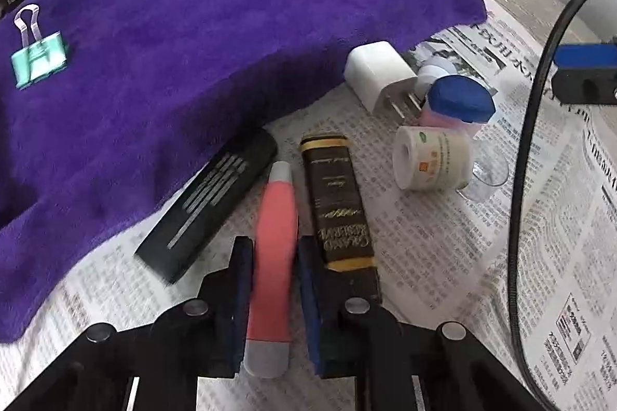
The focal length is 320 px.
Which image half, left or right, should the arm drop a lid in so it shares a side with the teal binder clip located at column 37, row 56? Left
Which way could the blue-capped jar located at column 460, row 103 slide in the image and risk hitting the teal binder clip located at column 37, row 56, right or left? Left
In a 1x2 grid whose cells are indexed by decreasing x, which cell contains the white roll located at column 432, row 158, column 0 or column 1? Column 0
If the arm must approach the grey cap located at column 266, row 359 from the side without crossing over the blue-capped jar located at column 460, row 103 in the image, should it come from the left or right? Left
